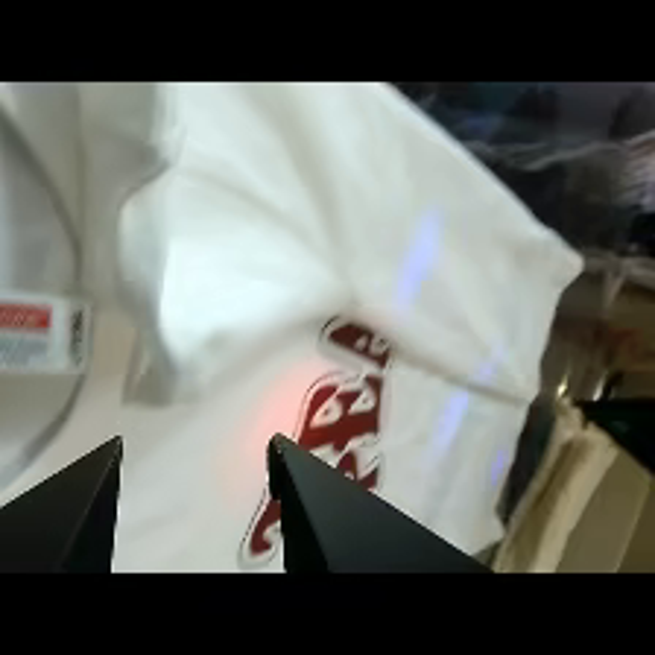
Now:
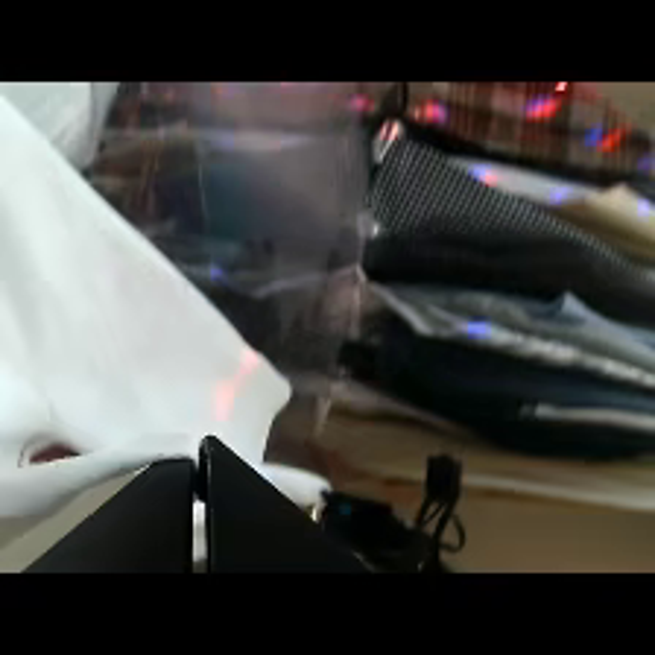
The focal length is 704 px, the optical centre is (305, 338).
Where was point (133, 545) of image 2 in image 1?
on the gripper
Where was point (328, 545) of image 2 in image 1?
on the gripper
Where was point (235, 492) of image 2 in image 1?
on the gripper
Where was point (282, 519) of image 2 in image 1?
on the gripper
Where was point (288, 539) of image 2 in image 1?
on the gripper
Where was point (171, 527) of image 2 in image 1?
on the gripper
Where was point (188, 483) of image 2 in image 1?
on the gripper
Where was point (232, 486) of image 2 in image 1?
on the gripper
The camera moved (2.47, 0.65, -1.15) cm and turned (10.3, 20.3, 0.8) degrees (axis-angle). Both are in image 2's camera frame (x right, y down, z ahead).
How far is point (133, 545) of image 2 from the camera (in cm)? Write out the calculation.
Match in image 1: it moves with the camera, so can't triangulate
Estimated depth ≈ 10.6 cm
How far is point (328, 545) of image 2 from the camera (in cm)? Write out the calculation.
Match in image 1: it moves with the camera, so can't triangulate
Estimated depth ≈ 10.8 cm
